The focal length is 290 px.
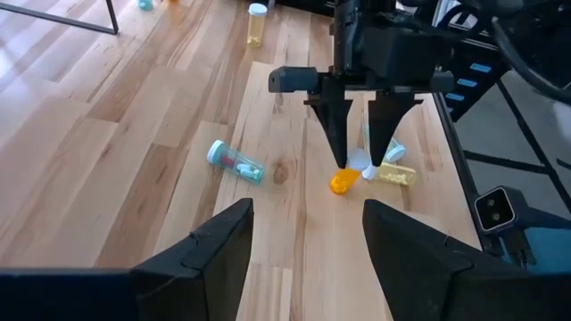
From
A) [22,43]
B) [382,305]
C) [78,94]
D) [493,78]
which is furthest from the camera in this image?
[493,78]

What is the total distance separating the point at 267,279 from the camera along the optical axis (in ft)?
0.889

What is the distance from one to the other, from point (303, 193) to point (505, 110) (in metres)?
2.446

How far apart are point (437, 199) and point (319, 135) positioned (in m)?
0.172

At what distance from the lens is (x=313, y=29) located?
1.784 feet

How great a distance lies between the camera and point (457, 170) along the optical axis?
1.332ft

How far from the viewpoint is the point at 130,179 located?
0.299 meters

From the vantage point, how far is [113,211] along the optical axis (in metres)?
0.277

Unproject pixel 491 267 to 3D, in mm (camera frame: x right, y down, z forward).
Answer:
(43, 22, 60)

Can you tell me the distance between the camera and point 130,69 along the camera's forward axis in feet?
1.278

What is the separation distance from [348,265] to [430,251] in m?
0.244

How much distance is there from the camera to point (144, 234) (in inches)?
10.67

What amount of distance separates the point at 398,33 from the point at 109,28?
427 millimetres

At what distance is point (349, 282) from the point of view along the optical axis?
11.21 inches

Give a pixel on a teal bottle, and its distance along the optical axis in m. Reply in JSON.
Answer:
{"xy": [237, 162], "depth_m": 0.333}

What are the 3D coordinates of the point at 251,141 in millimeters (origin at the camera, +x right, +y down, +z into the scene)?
(-45, -27, 361)

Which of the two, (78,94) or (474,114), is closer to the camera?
(78,94)

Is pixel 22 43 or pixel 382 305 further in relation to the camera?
pixel 22 43
